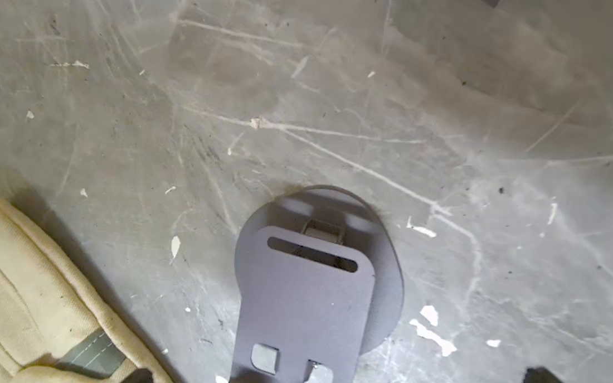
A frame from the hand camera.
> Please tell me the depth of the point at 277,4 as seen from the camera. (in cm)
17.4 cm
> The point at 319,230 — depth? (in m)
0.176 m
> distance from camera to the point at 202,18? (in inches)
7.3 in
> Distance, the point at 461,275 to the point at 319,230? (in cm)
6.9 cm
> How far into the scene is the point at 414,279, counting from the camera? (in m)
0.178 m
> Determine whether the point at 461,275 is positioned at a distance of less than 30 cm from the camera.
yes
